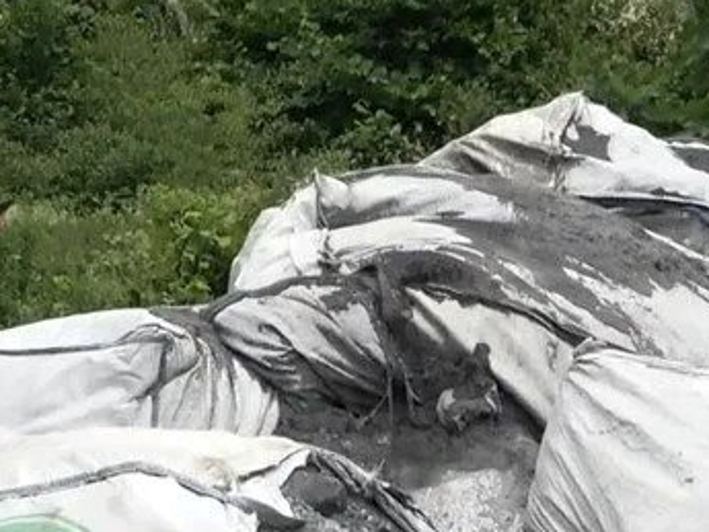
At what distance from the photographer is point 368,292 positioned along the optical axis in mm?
6485

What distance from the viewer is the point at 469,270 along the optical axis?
21.2 feet

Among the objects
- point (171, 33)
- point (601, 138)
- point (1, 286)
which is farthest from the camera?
point (171, 33)

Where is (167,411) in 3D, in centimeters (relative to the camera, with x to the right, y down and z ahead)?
(-51, 40, 630)

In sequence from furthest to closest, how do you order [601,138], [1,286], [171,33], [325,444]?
[171,33], [1,286], [601,138], [325,444]

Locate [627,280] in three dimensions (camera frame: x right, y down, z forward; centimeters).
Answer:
(76, 4, 659)

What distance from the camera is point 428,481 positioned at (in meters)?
6.21

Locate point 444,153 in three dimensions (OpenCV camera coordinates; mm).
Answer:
(306, -385, 7955)

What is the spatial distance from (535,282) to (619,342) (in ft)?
0.98

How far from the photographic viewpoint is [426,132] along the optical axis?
13.2 metres

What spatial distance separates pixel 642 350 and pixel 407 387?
2.08 feet

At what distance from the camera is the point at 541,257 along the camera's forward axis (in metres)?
6.63

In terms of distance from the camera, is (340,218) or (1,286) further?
(1,286)

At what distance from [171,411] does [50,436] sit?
0.63 metres

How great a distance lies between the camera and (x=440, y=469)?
6.26 metres

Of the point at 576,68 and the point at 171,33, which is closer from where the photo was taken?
the point at 576,68

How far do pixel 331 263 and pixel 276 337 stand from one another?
1.17 ft

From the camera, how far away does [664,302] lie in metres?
6.53

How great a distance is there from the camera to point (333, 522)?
5576 millimetres

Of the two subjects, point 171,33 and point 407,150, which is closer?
point 407,150

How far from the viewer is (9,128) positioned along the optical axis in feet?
47.1

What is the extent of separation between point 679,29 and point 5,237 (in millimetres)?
3801

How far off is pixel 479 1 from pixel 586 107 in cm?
591
